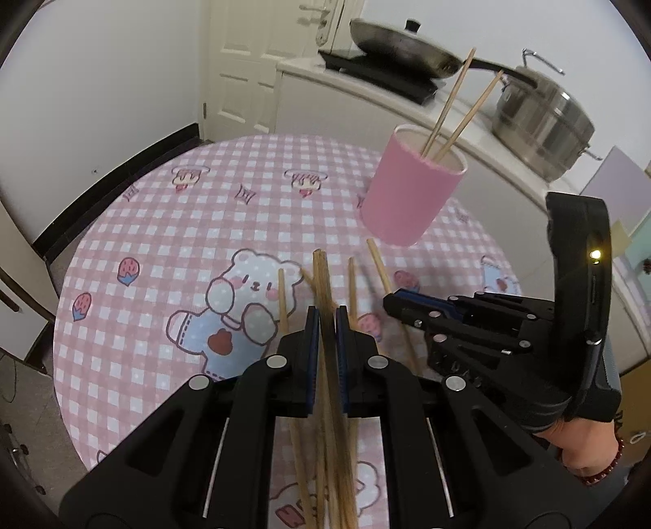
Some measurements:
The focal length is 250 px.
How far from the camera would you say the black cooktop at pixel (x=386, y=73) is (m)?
0.428 m
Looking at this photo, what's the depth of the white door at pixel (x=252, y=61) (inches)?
37.4 in
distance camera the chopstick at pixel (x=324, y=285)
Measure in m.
0.154 m
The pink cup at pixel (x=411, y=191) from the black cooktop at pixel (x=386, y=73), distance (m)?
0.392 m
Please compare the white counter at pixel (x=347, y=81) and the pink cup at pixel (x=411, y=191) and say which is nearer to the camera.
the pink cup
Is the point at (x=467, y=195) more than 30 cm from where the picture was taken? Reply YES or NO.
YES
